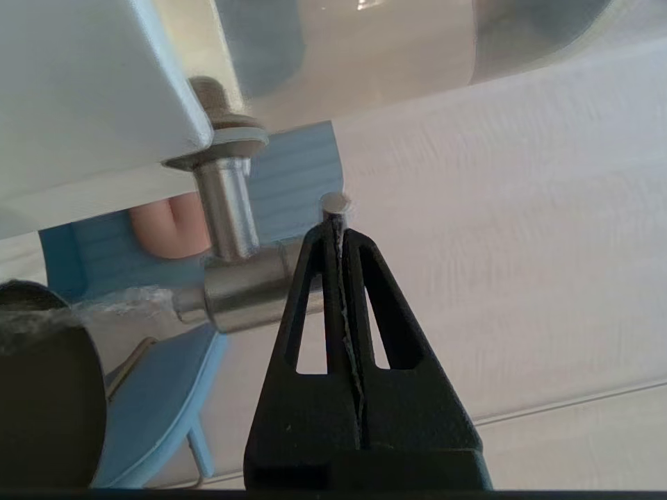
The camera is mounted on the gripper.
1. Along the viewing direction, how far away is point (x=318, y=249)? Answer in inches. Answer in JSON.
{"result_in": 5.2}
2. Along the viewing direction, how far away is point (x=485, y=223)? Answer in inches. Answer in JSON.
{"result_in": 46.4}
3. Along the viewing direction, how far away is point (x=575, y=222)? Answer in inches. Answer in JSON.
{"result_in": 46.9}
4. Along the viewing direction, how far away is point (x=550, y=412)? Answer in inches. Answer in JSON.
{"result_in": 49.8}
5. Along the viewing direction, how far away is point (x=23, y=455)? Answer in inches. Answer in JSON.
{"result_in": 6.1}
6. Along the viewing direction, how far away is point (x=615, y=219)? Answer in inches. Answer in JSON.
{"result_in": 47.1}
